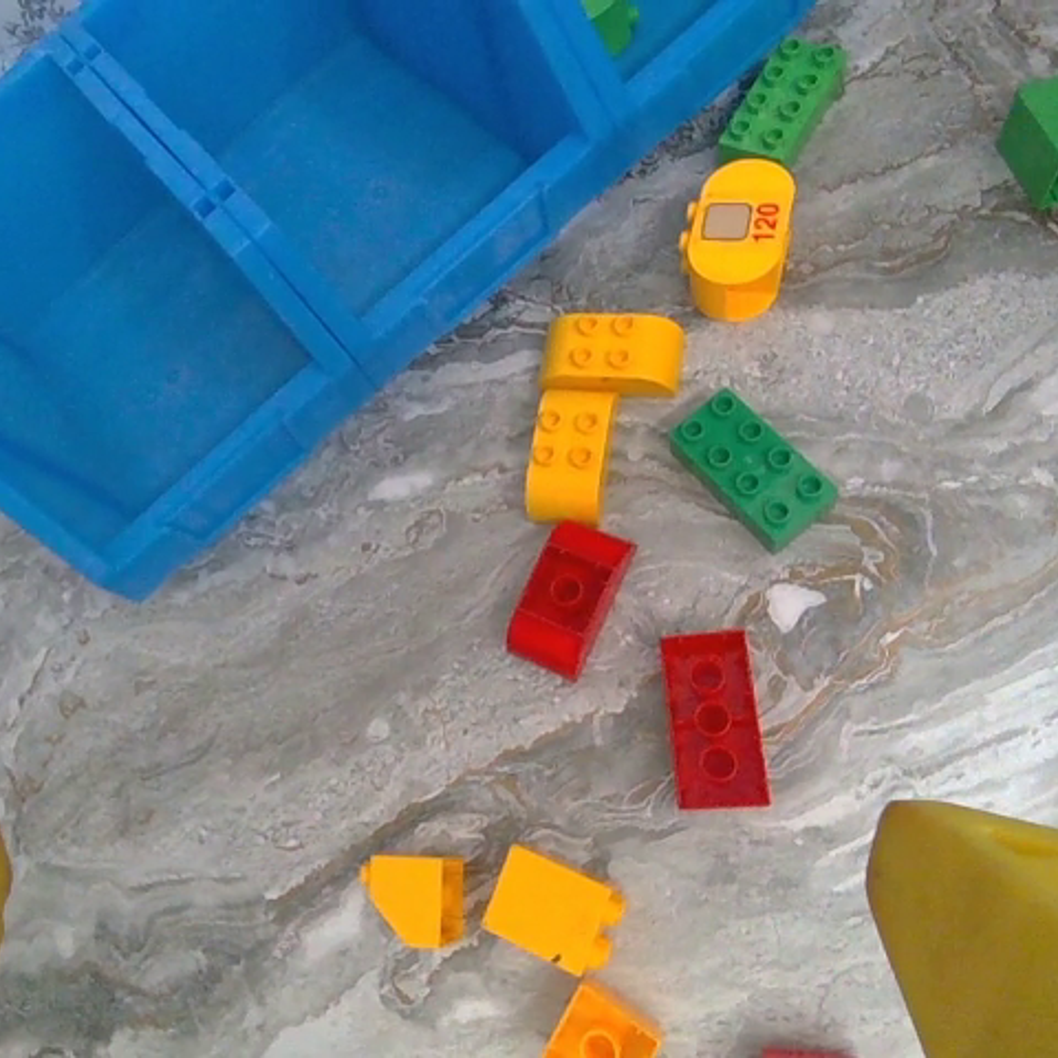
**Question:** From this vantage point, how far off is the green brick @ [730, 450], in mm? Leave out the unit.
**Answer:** 349

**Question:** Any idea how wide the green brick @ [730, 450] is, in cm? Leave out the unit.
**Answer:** 3.3

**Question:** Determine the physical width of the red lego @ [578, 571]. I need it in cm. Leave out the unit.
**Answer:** 3.4

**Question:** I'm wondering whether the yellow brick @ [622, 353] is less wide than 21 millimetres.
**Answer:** No

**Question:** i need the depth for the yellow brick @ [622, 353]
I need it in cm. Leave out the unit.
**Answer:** 37.8

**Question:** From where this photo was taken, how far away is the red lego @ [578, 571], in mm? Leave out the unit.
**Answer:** 355

